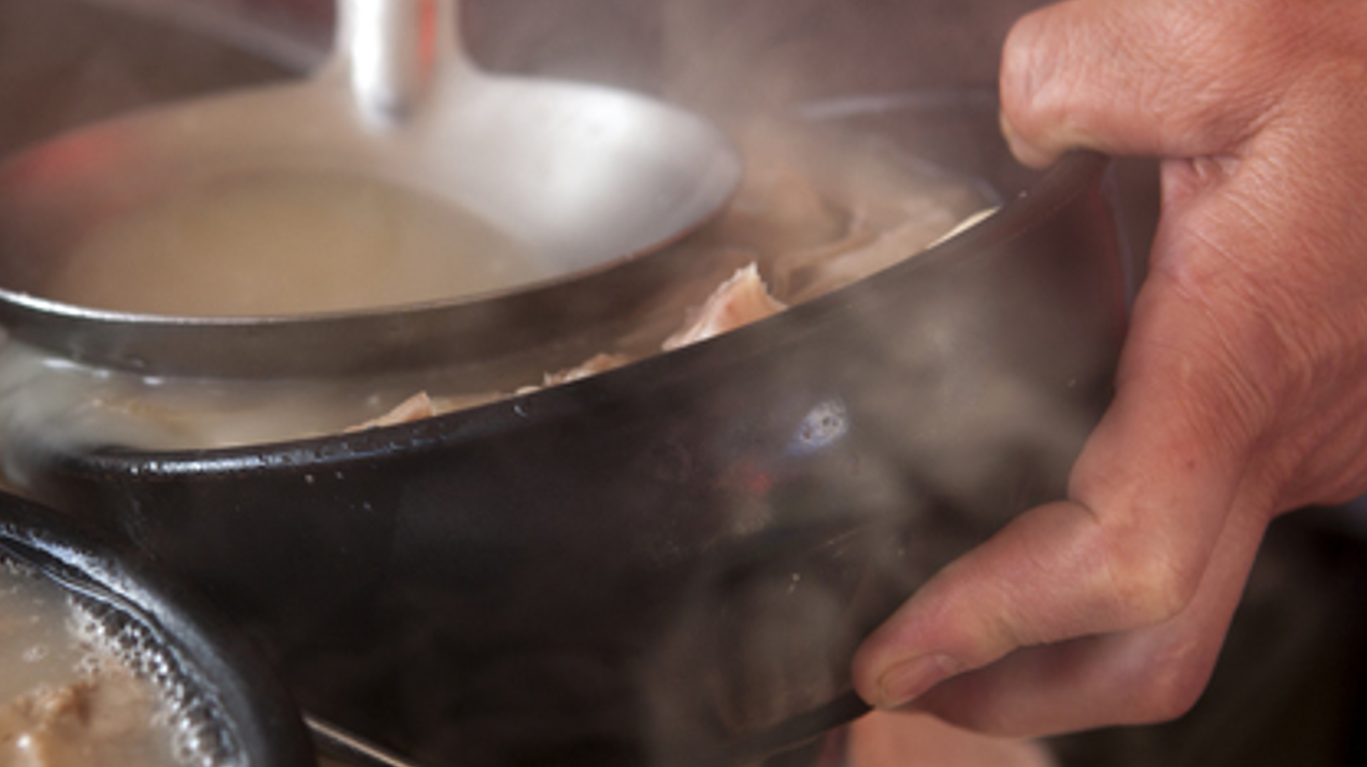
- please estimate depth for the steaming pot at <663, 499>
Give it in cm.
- 34.6 centimetres.
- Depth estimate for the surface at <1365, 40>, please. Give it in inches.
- 17.0 inches.
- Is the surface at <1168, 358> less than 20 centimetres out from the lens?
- No.
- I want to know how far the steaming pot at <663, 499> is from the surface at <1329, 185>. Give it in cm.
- 16.8 centimetres.
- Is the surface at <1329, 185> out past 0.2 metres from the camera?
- Yes.
